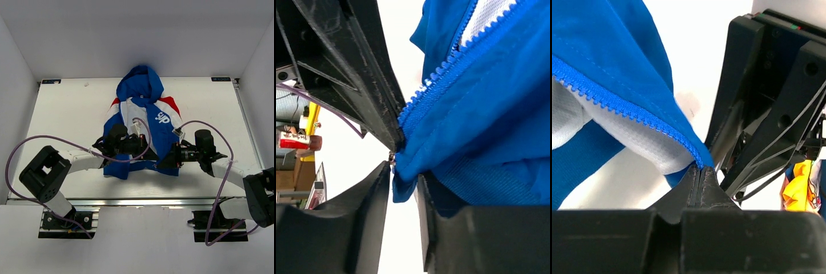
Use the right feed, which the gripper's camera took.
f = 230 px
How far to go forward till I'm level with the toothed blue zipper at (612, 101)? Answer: 0.8 cm
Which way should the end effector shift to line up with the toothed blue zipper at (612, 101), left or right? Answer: left
